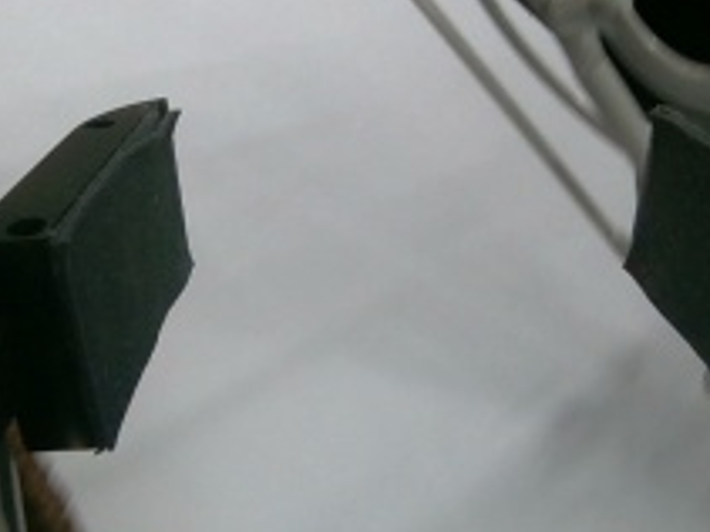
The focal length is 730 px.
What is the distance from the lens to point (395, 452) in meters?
0.322

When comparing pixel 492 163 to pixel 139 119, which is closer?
pixel 139 119

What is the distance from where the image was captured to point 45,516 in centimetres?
14.7

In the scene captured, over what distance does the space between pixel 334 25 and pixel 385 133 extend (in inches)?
4.26

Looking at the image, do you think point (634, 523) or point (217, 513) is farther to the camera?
point (634, 523)

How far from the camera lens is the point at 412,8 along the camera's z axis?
1.865 ft

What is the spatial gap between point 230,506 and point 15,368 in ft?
0.707

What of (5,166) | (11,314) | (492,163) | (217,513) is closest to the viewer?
(11,314)

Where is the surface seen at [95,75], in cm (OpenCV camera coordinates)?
(-14.0, -10.3, 39.3)

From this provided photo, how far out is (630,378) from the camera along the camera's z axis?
40.5 cm

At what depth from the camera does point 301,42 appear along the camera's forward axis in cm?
48.4

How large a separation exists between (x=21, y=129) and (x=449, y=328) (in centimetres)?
23.2

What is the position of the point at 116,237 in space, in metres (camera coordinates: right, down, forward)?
(-0.029, -0.004, 0.088)

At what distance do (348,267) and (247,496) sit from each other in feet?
0.433

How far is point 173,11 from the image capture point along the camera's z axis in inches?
17.80

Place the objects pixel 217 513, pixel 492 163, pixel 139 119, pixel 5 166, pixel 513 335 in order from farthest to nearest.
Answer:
pixel 492 163
pixel 513 335
pixel 5 166
pixel 217 513
pixel 139 119

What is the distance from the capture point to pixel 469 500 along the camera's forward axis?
0.322 m

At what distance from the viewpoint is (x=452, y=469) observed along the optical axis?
12.91 inches

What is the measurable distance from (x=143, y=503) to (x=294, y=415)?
7.1 cm

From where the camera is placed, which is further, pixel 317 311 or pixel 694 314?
pixel 317 311

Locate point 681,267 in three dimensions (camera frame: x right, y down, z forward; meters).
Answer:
(0.046, 0.000, 0.103)

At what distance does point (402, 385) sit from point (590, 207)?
206mm

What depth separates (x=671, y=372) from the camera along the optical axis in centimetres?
41.9
